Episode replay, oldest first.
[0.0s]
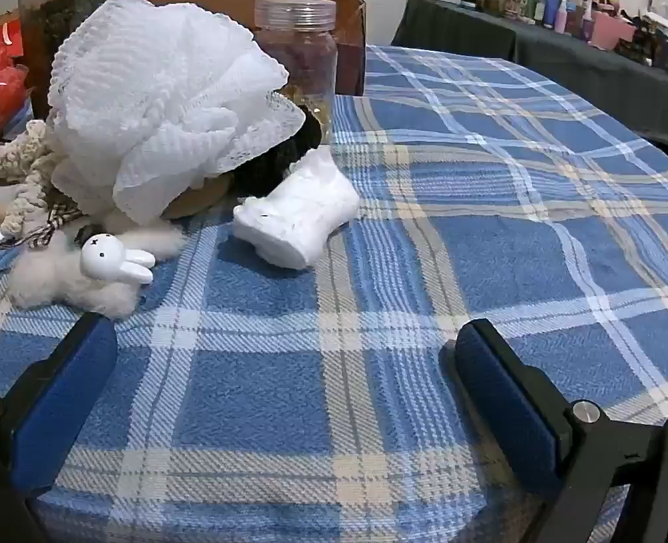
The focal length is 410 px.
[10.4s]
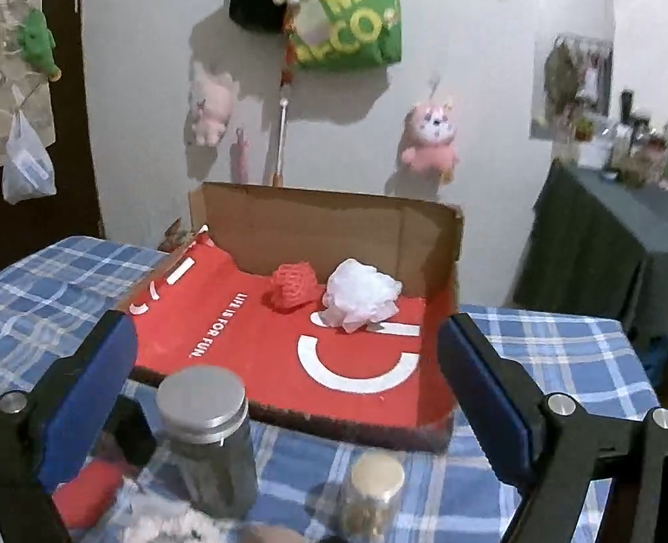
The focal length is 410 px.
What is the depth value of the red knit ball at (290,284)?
496 millimeters
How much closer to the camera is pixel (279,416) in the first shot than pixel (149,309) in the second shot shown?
370 millimeters
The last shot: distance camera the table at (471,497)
298 millimeters
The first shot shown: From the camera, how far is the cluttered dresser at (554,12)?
1033 millimeters
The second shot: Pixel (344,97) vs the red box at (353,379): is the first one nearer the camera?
no
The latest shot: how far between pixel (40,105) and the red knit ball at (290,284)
1383 millimeters
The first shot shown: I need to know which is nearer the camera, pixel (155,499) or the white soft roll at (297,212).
pixel (155,499)
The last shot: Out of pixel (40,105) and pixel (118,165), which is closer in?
pixel (40,105)
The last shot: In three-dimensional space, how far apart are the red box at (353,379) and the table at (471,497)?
179 millimeters
